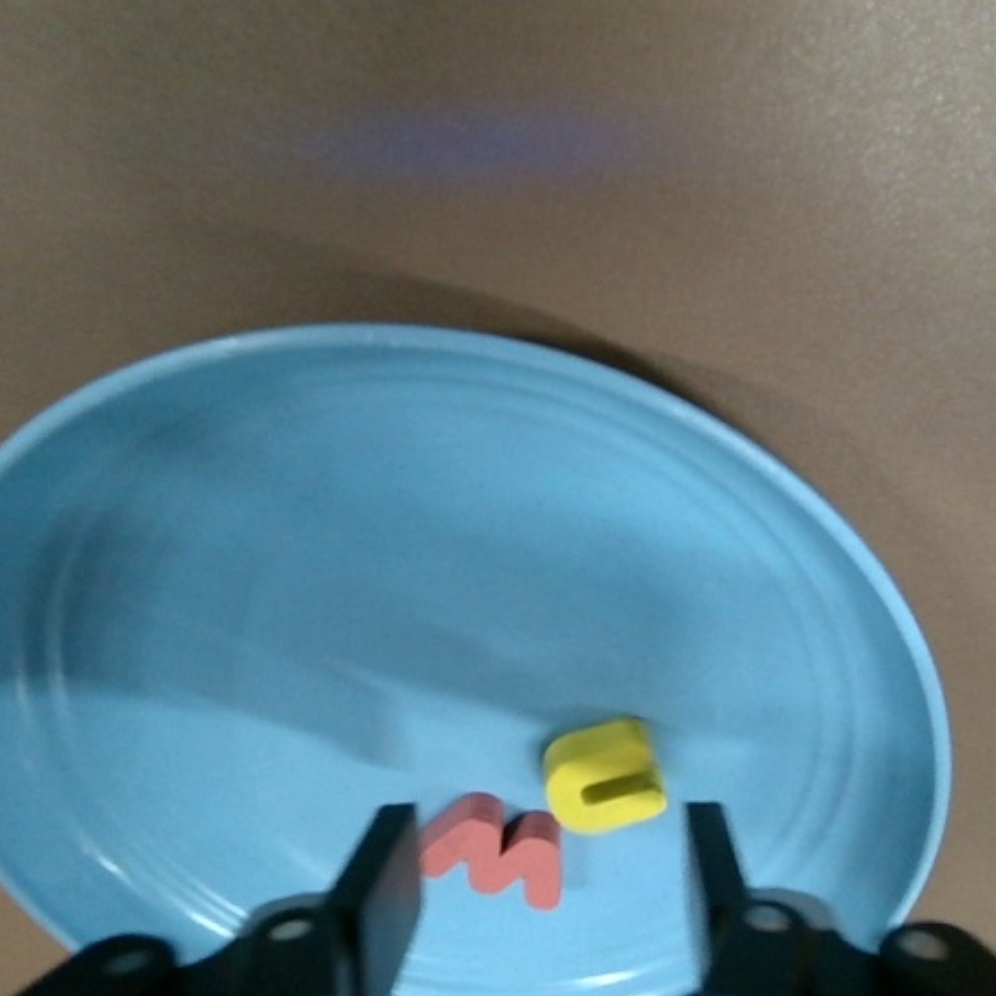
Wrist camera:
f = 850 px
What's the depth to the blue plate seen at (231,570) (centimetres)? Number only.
16.0
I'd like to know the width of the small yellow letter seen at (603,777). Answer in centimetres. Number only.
2.3
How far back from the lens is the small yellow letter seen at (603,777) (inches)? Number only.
6.7
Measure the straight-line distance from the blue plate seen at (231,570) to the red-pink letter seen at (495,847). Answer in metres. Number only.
0.083
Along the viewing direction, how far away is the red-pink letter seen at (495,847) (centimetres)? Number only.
18.9
